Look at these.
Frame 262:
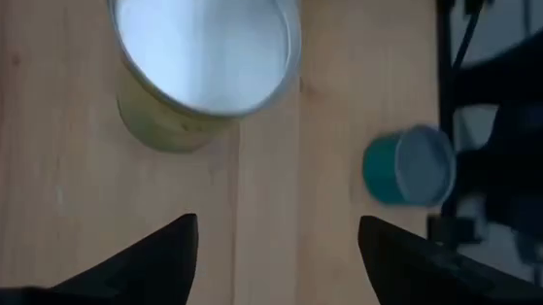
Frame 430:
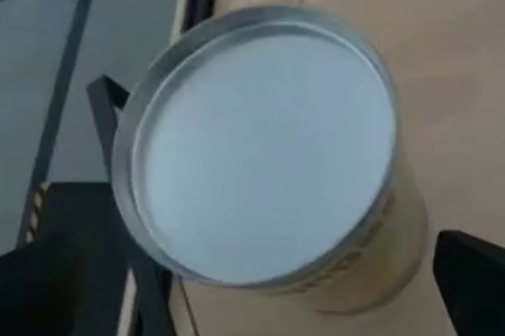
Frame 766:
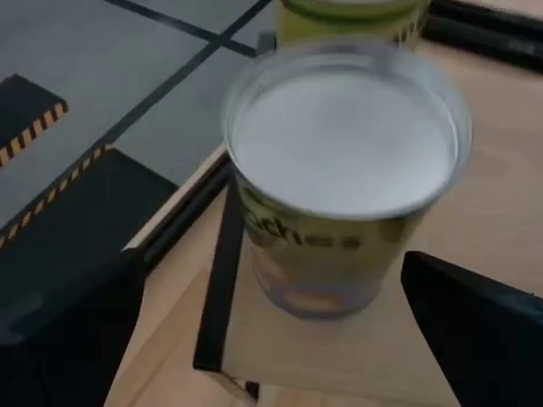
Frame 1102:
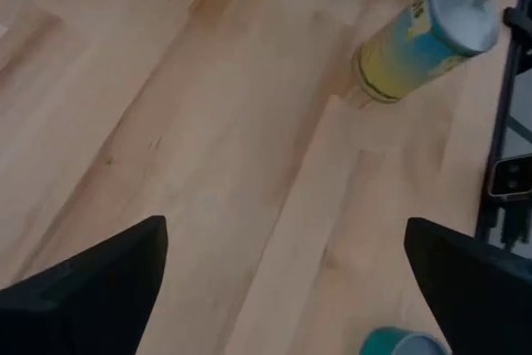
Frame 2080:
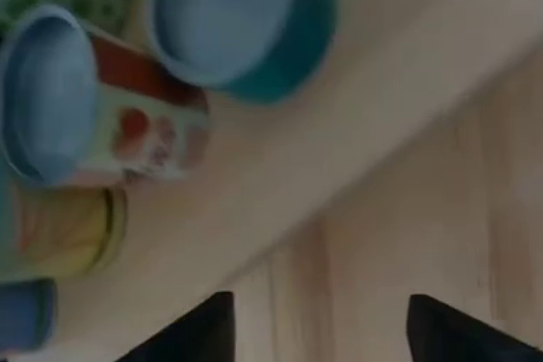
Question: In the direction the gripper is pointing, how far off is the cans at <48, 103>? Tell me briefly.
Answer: 79mm forward.

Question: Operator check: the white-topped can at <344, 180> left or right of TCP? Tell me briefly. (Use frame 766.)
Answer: Going by the photo, right.

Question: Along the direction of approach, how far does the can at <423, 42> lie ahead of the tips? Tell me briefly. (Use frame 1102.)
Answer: About 195mm, forward only.

